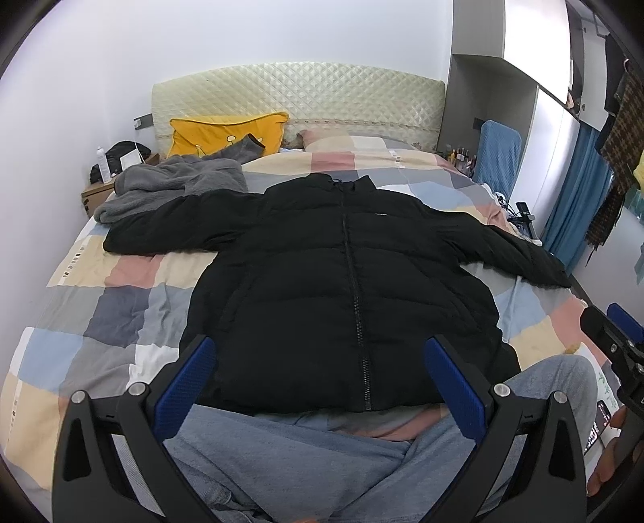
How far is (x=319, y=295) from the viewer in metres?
0.368

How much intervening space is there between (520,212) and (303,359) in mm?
1328

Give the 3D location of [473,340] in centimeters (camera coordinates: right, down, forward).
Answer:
(24.4, 11.9, 32.3)

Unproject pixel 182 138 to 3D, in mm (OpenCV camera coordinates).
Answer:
(-698, -646, 1005)

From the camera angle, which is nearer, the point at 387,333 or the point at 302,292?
the point at 387,333

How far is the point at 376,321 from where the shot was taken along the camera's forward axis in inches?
12.91

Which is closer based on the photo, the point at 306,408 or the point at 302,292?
the point at 306,408

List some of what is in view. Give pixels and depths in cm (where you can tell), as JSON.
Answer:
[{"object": "black puffer jacket", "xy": [342, 282], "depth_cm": 39.2}, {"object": "checked quilt", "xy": [121, 302], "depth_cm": 41.1}, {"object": "nightstand", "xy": [97, 193]}, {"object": "grey fleece garment", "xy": [177, 181], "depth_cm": 70.0}, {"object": "blue-covered chair", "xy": [499, 157], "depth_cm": 98.6}, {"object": "yellow pillow", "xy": [226, 133], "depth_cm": 104.4}]

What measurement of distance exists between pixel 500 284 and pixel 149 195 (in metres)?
1.070

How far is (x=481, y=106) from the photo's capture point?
3.777ft

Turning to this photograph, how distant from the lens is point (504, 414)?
0.050 m

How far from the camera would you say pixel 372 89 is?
3.572 ft

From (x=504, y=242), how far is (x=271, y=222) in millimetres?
608

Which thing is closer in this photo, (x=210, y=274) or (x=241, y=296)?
(x=241, y=296)

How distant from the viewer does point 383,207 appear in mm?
639

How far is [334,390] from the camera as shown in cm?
25.5

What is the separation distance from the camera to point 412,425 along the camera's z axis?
28.8 cm

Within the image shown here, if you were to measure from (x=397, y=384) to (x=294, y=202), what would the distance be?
511 millimetres
